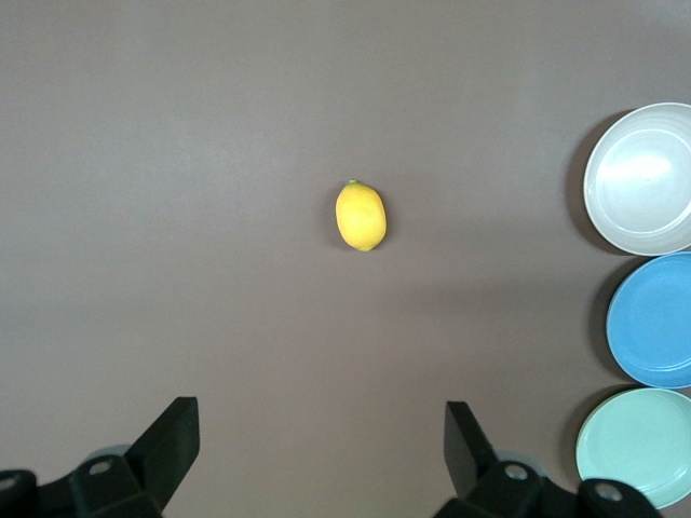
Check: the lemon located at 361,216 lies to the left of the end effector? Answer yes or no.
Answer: no
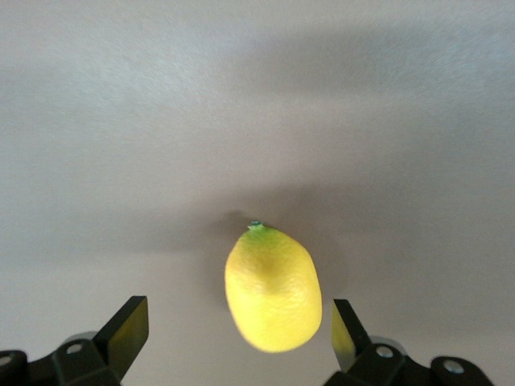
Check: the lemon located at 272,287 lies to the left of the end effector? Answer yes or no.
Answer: no
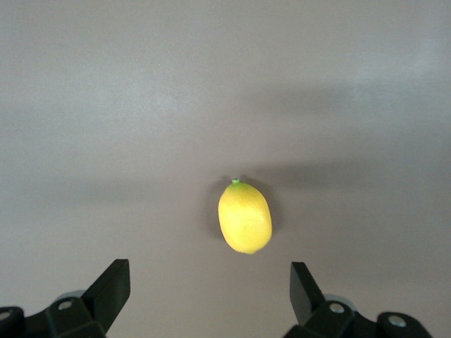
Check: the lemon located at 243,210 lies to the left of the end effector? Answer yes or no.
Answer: no
